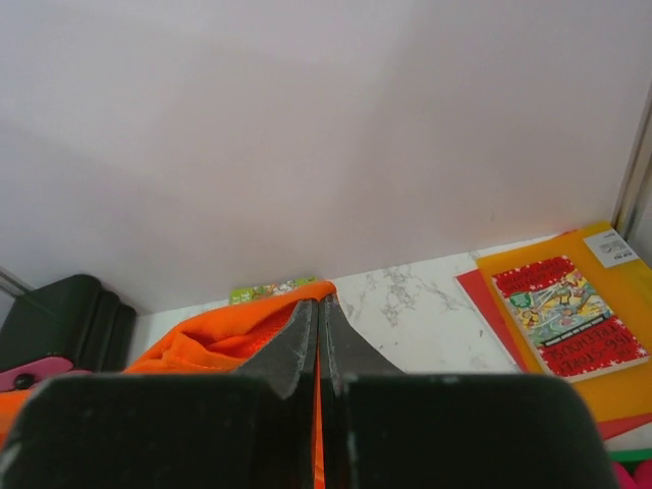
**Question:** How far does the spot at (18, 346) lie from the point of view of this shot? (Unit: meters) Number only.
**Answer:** 0.75

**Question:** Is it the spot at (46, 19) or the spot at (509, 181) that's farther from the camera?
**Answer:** spot at (509, 181)

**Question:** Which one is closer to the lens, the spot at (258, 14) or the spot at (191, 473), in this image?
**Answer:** spot at (191, 473)

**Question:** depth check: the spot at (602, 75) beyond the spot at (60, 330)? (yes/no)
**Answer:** No.

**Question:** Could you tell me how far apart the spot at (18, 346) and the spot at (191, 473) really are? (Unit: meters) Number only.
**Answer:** 0.93

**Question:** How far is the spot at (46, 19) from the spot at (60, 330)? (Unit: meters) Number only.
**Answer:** 0.53

